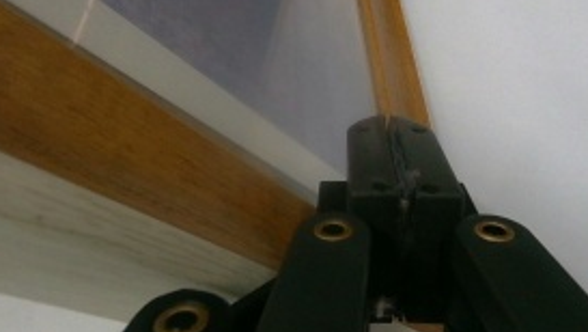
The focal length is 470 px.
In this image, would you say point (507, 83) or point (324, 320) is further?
point (507, 83)

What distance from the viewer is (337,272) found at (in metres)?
0.064

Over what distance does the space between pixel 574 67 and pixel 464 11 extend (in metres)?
0.062

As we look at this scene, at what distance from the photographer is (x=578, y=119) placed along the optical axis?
178 mm

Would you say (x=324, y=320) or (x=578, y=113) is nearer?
(x=324, y=320)

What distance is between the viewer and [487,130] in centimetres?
18.6

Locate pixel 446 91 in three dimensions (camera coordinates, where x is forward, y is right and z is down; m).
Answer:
(0.203, 0.069, -0.033)

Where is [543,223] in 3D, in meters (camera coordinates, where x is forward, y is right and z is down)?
(0.160, 0.089, 0.021)

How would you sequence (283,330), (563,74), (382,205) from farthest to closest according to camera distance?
1. (563,74)
2. (382,205)
3. (283,330)

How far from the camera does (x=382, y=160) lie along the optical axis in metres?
0.090

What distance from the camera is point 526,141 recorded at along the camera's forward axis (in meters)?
0.179

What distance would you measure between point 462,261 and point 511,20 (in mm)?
190

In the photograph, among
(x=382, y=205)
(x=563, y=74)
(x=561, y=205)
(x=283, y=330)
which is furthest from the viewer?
(x=563, y=74)

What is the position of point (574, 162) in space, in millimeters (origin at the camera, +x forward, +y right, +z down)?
(169, 107, -1)

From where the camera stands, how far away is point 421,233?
0.079 m

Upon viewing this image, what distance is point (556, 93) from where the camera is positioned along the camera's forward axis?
18.8 cm

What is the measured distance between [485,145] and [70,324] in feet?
0.571

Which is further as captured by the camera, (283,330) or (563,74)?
(563,74)

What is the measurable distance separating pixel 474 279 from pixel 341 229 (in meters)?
0.021

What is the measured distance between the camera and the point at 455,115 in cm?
19.5

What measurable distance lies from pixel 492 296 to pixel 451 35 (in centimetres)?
18.9

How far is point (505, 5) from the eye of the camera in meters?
0.223
